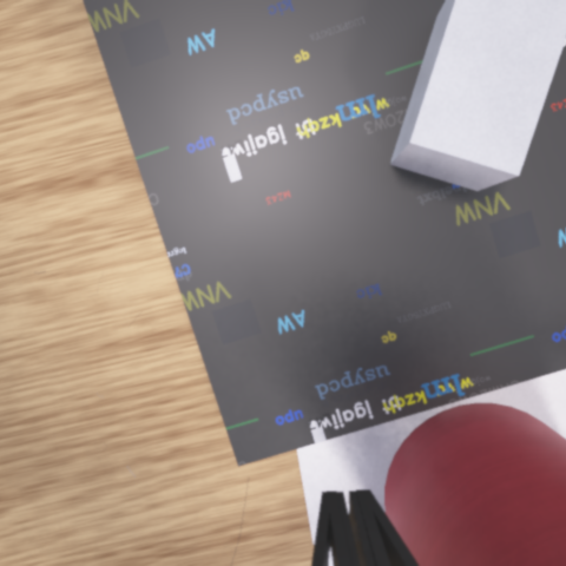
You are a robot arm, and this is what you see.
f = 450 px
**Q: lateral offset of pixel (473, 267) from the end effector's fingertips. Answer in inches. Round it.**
2 inches right.

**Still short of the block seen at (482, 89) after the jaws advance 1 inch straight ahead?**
Yes.

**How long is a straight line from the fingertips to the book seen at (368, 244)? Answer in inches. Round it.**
3 inches.

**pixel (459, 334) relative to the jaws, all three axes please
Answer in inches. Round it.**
2 inches right, 1 inch up, 3 inches forward.

